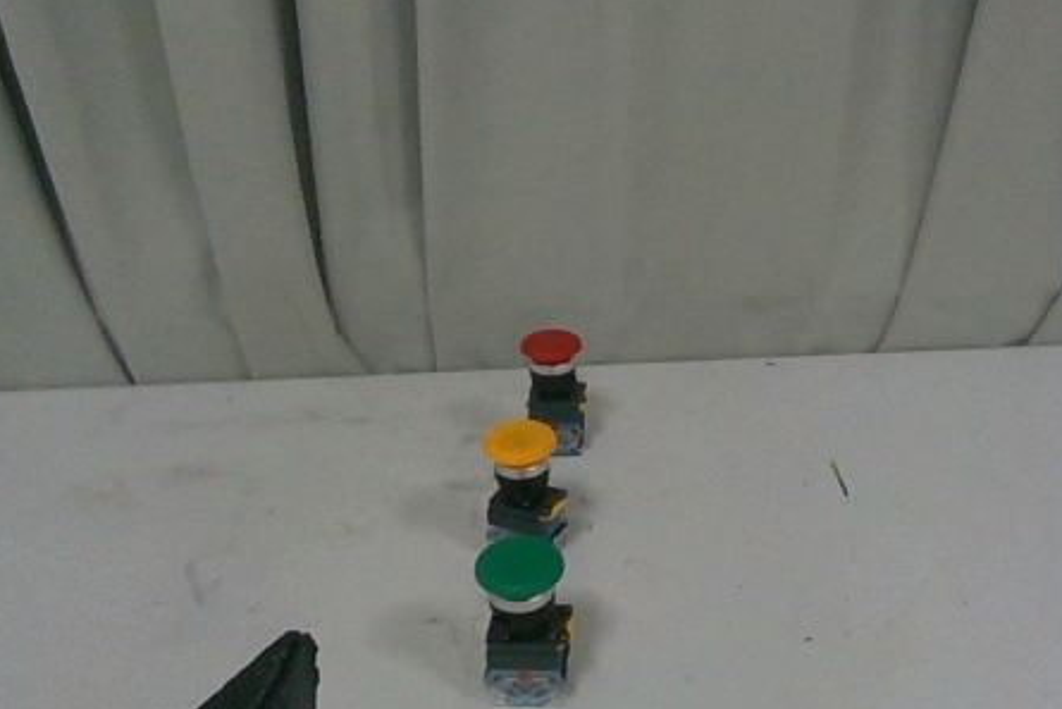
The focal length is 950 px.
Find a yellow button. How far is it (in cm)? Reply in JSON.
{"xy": [519, 445], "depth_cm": 48.4}
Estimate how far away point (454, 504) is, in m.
0.568
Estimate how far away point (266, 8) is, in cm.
54.5
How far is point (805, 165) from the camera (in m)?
0.616
